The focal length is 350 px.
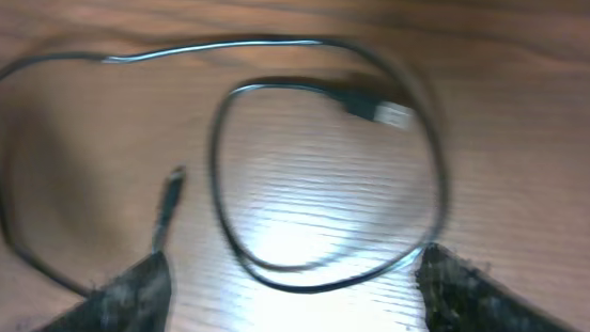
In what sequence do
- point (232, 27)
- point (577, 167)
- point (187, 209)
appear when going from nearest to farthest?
point (577, 167), point (232, 27), point (187, 209)

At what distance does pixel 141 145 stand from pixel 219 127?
0.059 m

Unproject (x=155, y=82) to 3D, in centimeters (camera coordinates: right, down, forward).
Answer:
(-9.0, -5.4, 22.0)

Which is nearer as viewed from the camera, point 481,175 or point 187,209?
point 481,175

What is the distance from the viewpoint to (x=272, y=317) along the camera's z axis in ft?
0.721

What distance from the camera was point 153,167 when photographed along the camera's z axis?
0.228 m

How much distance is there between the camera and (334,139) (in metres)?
0.197

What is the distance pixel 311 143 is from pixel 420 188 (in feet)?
0.212

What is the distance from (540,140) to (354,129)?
0.091 metres

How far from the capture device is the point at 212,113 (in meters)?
0.213

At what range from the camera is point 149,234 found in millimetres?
235

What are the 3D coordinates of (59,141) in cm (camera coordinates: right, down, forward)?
(-17.1, -1.8, 24.5)

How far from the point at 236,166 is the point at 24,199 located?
0.180 m

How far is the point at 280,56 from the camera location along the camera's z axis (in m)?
0.199

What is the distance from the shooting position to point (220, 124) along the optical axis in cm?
21.3

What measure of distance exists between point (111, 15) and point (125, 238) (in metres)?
0.152

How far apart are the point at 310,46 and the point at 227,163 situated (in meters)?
0.086

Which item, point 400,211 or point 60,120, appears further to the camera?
point 60,120

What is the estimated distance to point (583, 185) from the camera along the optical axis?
17.1 centimetres

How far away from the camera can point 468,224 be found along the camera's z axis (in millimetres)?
186

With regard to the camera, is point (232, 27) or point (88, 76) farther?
point (88, 76)

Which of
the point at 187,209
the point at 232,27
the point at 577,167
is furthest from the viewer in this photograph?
the point at 187,209

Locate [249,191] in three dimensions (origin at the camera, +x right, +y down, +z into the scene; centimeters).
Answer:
(-2.8, 1.6, 21.3)
